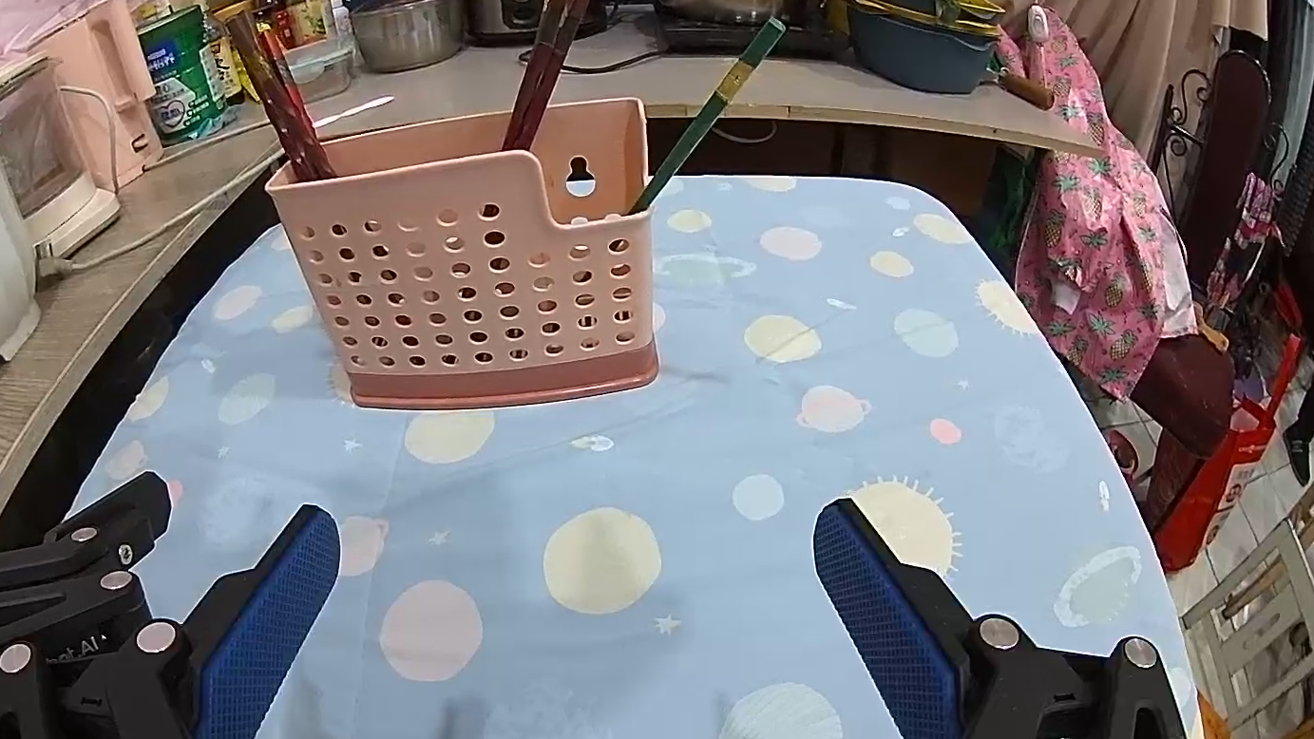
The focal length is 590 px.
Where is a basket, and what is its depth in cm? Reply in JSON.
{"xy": [470, 273], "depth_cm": 27.6}
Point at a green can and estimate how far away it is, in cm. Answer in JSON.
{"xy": [185, 110], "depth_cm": 67.7}
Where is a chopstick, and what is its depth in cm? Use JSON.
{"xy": [761, 46], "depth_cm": 19.0}
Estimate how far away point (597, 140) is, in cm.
29.5
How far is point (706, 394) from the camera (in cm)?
31.8
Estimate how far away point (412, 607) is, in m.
0.240
